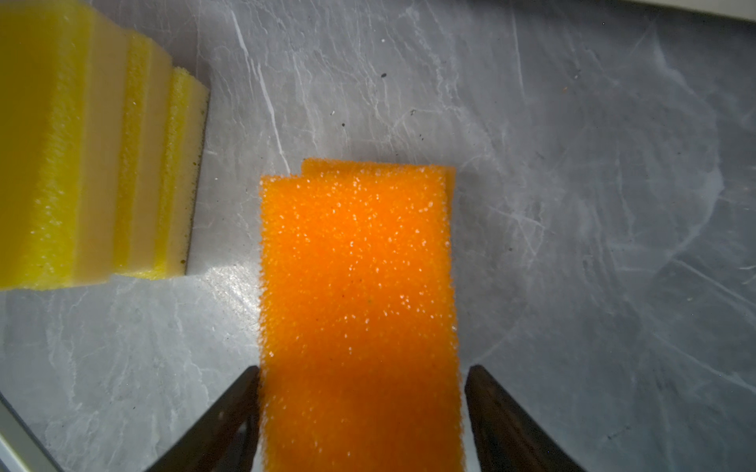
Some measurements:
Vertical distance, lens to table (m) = 0.159
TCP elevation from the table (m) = 0.061
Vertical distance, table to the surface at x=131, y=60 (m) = 0.044
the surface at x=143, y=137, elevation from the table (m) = 0.036
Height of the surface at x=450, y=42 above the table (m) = 0.000
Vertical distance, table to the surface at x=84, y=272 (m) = 0.056
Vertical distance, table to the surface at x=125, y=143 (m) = 0.043
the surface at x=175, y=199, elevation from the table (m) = 0.015
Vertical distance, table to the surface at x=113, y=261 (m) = 0.044
